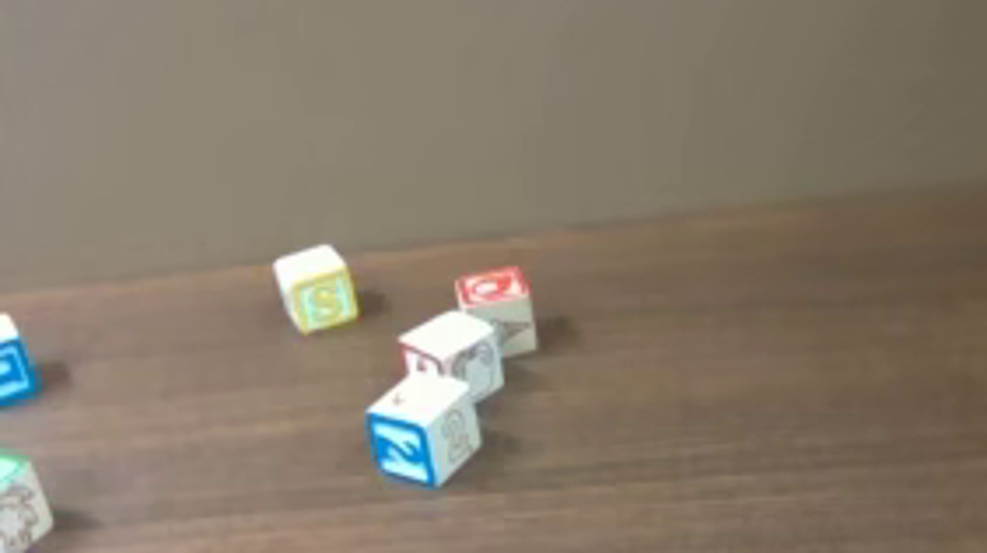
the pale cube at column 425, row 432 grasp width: 4.2 cm
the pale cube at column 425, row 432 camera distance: 42.8 cm
